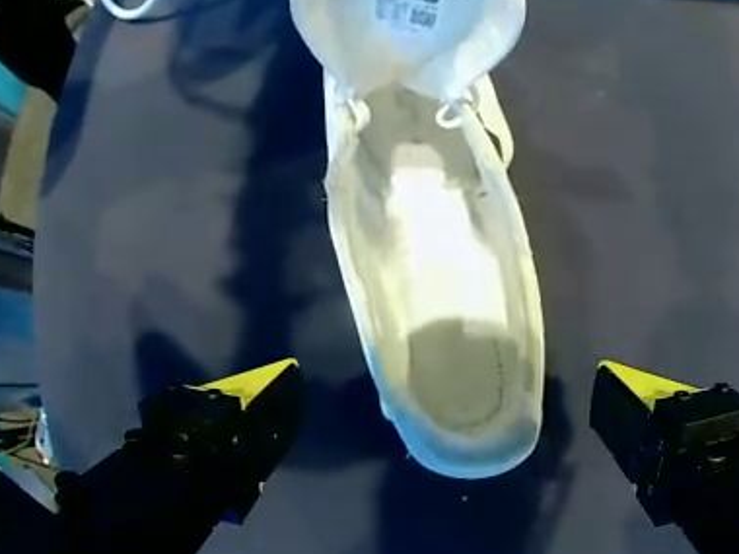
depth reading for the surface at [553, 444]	21.8 cm
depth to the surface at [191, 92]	30.4 cm
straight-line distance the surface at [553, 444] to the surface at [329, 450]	13.8 cm
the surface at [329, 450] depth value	24.6 cm
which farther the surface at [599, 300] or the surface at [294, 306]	the surface at [294, 306]
